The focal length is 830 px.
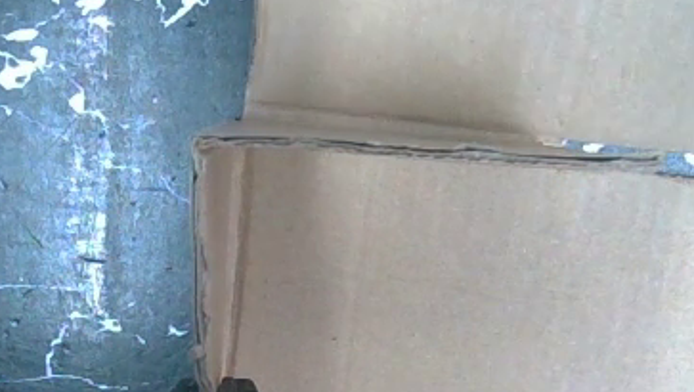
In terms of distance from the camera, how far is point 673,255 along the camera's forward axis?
16.7 centimetres

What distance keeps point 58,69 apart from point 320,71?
0.163ft

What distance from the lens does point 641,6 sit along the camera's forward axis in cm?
16.0

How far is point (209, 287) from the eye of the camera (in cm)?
16.1

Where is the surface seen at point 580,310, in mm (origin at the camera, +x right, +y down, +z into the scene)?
(45, 23, 167)

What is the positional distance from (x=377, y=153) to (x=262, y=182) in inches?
0.88

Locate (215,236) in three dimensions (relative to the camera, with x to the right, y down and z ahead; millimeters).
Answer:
(-26, 8, 160)

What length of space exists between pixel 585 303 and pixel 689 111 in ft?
0.131

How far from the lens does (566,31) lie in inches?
6.31

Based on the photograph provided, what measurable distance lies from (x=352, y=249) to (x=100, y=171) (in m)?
0.052

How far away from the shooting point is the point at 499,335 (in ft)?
0.548

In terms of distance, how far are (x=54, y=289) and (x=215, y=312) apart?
33 mm

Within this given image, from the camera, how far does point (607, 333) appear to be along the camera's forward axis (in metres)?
0.168

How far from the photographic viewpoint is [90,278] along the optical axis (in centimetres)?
16.2

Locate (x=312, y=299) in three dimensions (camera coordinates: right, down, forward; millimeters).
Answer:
(-7, 21, 163)

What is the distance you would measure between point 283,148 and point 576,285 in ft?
0.207

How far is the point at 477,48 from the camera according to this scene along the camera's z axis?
0.160 metres

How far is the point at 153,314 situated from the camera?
16.4 cm
